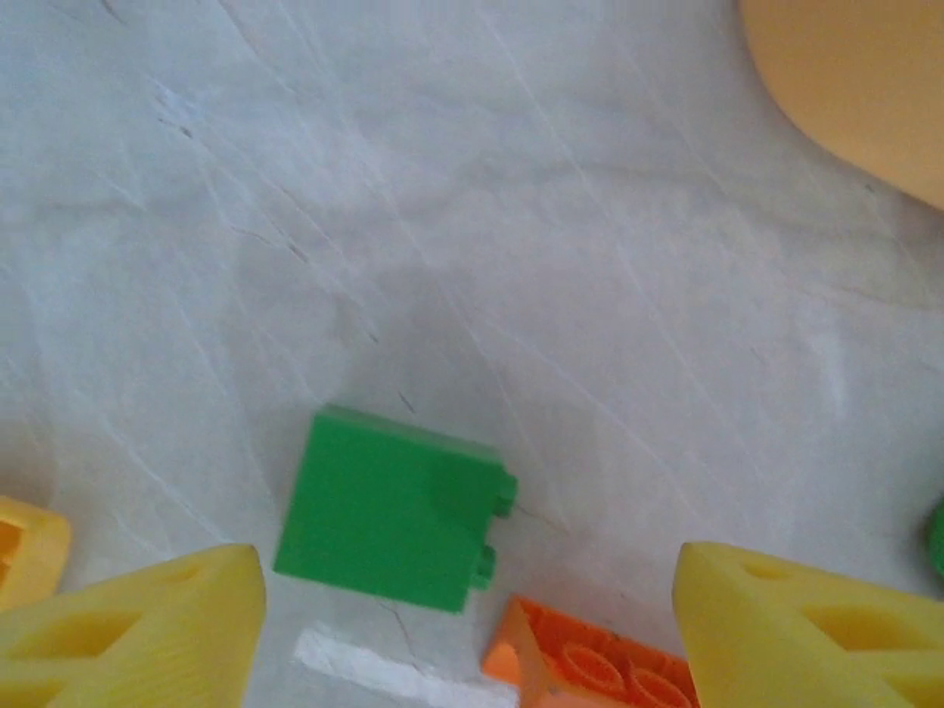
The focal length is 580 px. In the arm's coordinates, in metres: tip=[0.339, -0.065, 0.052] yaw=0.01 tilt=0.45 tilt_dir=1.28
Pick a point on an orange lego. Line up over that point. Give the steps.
Orange lego: at (590, 671)
Where the gripper would land: (453, 535)
Error right in the image: about 0.028 m
Error up in the image: about -0.030 m
Image right, in the arm's axes = (cos(yaw), sin(yaw)) = (cos(0.01), sin(0.01)) = (1.000, 0.010)
Image up, in the arm's axes = (-sin(yaw), cos(yaw)) = (-0.010, 1.000)
Move = error right * image right + error up * image up = 0.028 * (1.000, 0.010) + (-0.030) * (-0.010, 1.000) = (0.028, -0.030) m
New position = tip + move = (0.339, -0.065) + (0.028, -0.030) = (0.367, -0.095) m
Distance to move = sqrt(0.028^2 + (-0.030)^2) = 0.041 m
Lined up already (within 0.02 m)? 0.041 >= 0.02, so no
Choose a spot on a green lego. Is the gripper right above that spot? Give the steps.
Green lego: at (391, 509)
Where the gripper would land: (453, 535)
Error right in the image: about -0.012 m
Error up in the image: about 0.005 m
Image right, in the arm's axes = (cos(yaw), sin(yaw)) = (cos(0.01), sin(0.01)) = (1.000, 0.010)
Image up, in the arm's axes = (-sin(yaw), cos(yaw)) = (-0.010, 1.000)
Move = error right * image right + error up * image up = -0.012 * (1.000, 0.010) + 0.005 * (-0.010, 1.000) = (-0.012, 0.005) m
New position = tip + move = (0.339, -0.065) + (-0.012, 0.005) = (0.327, -0.060) m
Distance to move = sqrt((-0.012)^2 + 0.005^2) = 0.013 m
Lined up (within 0.02 m)? 0.013 < 0.02, so yes
